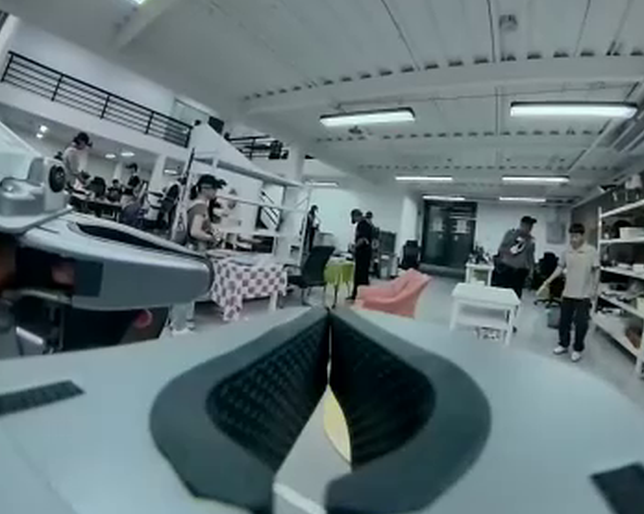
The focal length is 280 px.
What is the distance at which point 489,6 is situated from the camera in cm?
120.9

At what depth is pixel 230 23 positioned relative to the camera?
187.7 cm

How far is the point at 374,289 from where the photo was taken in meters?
3.269

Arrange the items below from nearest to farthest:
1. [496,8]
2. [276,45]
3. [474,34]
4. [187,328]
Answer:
1. [496,8]
2. [474,34]
3. [276,45]
4. [187,328]

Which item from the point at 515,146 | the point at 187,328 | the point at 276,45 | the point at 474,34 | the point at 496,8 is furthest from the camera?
the point at 515,146

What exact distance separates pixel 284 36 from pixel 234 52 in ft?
2.419

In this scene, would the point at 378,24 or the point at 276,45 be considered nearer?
the point at 378,24

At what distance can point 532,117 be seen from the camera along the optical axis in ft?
8.804

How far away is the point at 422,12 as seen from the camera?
143.6 cm

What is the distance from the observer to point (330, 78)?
269.0 centimetres

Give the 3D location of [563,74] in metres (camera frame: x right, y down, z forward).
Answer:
(2.048, -1.363, 1.508)

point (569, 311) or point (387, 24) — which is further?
point (569, 311)

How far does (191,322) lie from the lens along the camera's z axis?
9.804ft

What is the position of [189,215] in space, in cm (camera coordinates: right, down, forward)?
(-120.8, -33.2, 242.5)

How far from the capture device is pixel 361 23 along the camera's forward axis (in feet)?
5.550

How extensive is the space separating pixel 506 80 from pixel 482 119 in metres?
1.419

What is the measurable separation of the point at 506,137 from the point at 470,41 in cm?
231.3

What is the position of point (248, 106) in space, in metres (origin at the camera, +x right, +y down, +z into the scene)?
(-1.099, -2.117, 3.555)

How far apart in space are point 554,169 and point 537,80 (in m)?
3.718

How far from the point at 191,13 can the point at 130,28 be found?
0.612 meters

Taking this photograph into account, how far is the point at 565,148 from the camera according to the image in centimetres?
297.3

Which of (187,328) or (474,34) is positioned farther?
(187,328)

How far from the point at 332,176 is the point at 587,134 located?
4.394 meters
